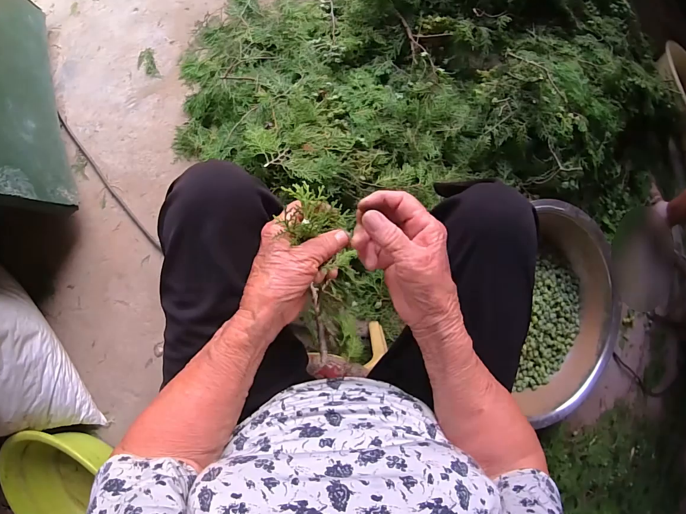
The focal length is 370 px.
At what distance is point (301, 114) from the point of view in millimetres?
624

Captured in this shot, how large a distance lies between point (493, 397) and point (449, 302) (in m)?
0.103

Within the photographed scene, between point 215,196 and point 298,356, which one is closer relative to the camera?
point 215,196

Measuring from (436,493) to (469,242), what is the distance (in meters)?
0.229

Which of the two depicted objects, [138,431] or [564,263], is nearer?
[138,431]

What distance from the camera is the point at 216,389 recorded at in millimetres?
285

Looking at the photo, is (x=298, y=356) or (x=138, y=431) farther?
(x=298, y=356)

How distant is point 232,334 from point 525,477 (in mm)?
300

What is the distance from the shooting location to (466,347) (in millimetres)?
304

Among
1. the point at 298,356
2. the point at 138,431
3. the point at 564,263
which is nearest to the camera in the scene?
the point at 138,431

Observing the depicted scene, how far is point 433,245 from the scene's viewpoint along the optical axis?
305 millimetres

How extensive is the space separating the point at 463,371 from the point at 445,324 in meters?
0.048

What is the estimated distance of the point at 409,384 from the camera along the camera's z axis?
0.387m

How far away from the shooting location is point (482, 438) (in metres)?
0.297

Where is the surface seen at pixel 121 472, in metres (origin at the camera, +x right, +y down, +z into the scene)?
(-0.171, 0.178, 0.217)

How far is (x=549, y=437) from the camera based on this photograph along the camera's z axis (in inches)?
31.00

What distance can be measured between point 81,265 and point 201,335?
2.134 ft

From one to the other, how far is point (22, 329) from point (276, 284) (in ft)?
2.180

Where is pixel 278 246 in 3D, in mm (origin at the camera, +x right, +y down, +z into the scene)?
(-56, -9, 313)

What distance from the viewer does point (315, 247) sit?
325mm

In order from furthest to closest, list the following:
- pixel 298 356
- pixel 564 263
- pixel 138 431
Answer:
pixel 564 263 → pixel 298 356 → pixel 138 431

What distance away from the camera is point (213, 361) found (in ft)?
0.950

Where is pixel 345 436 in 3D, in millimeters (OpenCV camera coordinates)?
(7, 146, 276)
